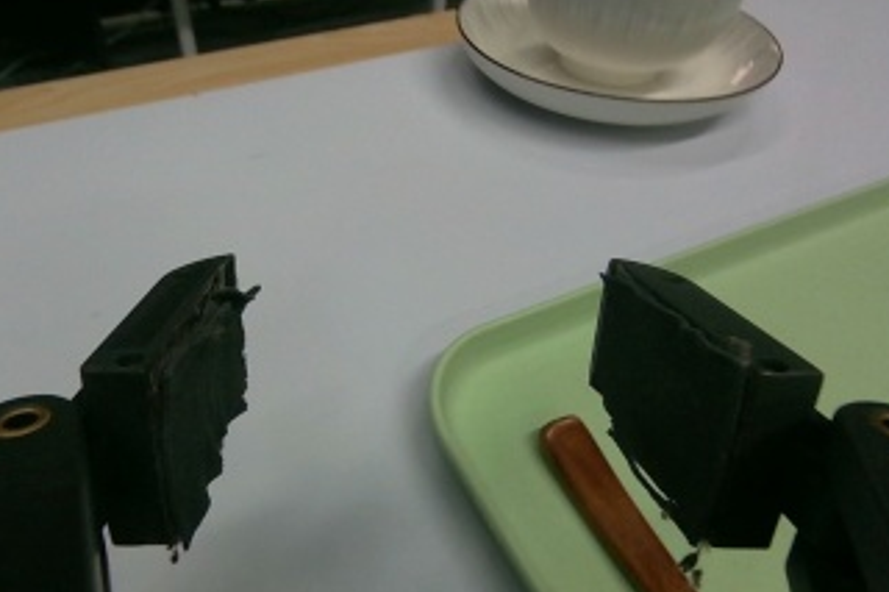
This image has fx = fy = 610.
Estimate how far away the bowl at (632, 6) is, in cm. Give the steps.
Real size ~ 10.2 cm
Opposite edges: (532, 16), (737, 16)
Size in the image = 737 - 532 = 205 px
Distance from the camera = focal length * real size / size in the image = 610 * 10.2 / 205 = 30.4 cm
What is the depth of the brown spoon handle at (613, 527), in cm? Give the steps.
Real size ~ 1.3 cm
Opposite edges: (600, 536), (637, 511)
Size in the image = sqrt((637 - 600)**2 + (536 - 511)**2) = 45 px
Distance from the camera = focal length * real size / size in the image = 610 * 1.3 / 45 = 17.6 cm
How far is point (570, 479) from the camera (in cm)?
18.0
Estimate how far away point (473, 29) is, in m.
0.370
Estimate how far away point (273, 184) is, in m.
0.294
